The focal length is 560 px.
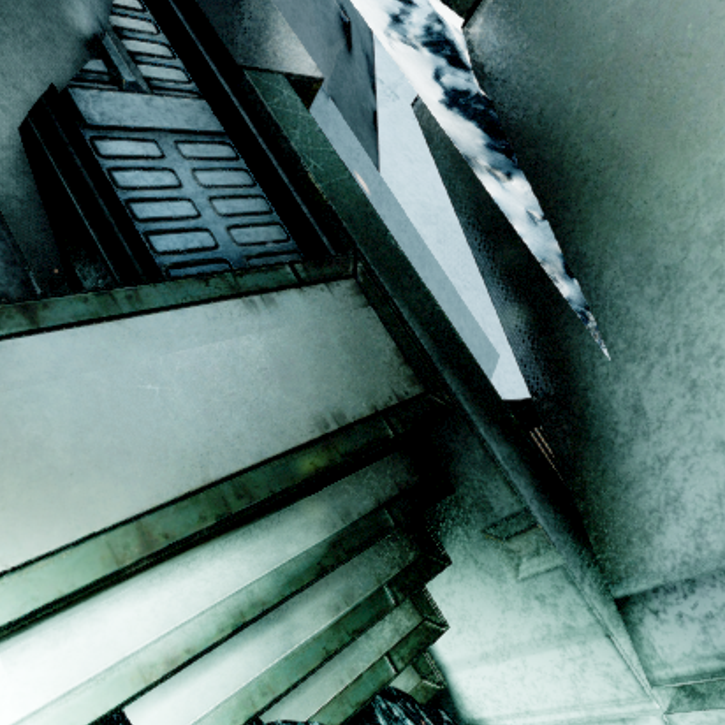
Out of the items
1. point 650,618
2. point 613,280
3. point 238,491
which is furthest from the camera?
point 613,280

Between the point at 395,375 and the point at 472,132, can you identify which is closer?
the point at 395,375

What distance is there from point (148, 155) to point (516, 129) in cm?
92

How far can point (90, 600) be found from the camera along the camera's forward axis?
79cm

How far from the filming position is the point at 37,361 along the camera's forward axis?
2.82ft

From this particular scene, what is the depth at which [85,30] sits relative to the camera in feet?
4.27

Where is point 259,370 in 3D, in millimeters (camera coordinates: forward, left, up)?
(1043, 184, -18)

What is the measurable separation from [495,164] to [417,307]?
429 millimetres

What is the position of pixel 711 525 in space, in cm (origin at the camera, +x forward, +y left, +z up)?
(101, -66, -31)

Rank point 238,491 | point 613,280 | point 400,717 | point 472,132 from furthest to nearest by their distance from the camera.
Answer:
point 472,132, point 400,717, point 613,280, point 238,491

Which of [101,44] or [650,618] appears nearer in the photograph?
[650,618]

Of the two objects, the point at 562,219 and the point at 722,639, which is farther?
the point at 562,219

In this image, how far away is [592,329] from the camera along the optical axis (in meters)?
1.25

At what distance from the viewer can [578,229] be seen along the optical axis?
4.34 ft

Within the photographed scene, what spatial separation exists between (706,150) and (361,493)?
0.97 metres

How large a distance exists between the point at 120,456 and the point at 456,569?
35.5 inches

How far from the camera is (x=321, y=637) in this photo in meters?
1.13

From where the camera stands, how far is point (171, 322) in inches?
39.7

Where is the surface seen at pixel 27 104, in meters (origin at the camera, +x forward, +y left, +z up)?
(1.13, 0.62, 0.48)

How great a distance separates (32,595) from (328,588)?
63cm

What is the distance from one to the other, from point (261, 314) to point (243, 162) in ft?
1.54

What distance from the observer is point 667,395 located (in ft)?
3.62

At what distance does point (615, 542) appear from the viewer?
117cm
